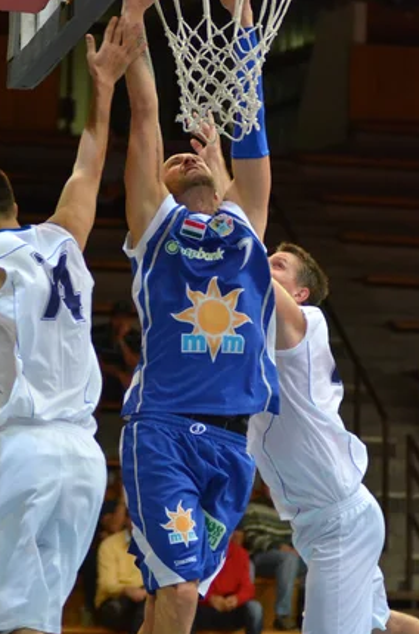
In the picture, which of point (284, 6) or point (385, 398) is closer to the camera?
point (284, 6)

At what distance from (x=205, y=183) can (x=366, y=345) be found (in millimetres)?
12271

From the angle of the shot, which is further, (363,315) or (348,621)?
(363,315)

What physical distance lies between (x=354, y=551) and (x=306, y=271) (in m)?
1.33

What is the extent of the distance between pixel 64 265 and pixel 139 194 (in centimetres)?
45

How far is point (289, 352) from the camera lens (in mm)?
7105

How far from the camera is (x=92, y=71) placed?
263 inches

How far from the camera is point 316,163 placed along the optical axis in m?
23.1

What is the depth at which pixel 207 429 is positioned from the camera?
20.8 feet

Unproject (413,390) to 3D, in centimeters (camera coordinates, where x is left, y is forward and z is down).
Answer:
(-233, 1832, 84)

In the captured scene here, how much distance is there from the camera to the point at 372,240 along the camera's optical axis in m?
20.9

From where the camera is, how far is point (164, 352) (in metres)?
6.43

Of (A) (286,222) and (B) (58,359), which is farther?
(A) (286,222)

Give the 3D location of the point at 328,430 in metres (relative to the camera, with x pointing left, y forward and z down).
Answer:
(-0.53, 7.17, 0.51)

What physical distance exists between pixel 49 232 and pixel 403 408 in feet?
38.9

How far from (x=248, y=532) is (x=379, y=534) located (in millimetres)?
6147

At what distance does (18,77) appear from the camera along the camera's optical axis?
6.78 metres

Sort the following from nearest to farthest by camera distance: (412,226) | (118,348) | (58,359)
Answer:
(58,359) < (118,348) < (412,226)

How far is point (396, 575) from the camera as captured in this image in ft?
48.4

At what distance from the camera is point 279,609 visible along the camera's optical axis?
12.9 meters

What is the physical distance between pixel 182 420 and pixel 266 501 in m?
7.74

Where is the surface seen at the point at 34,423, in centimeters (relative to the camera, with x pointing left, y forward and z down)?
(68, 620, 41)

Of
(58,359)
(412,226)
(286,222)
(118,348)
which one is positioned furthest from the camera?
(412,226)
